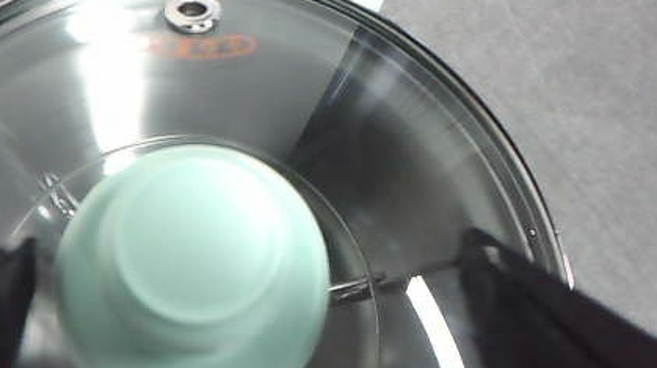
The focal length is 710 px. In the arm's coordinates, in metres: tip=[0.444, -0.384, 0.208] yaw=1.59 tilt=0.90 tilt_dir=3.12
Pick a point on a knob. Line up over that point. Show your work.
Knob: at (193, 281)
Going straight down, the gripper lands at: (254, 254)
Error right in the picture ≈ -0.010 m
Error up in the picture ≈ -0.008 m
Picture right, in the arm's axes = (cos(yaw), sin(yaw)) = (cos(1.59), sin(1.59)) = (-0.019, 1.000)
Picture up, in the arm's axes = (-sin(yaw), cos(yaw)) = (-1.000, -0.019)
Move = error right * picture right + error up * picture up = -0.010 * (-0.019, 1.000) + (-0.008) * (-1.000, -0.019) = (0.008, -0.010) m
Target = tip + move = (0.444, -0.384) + (0.008, -0.010) = (0.452, -0.394) m
Distance to move = sqrt(0.008^2 + (-0.010)^2) = 0.013 m
Lined up before the move (within 0.02 m)? 0.013 < 0.02, so yes
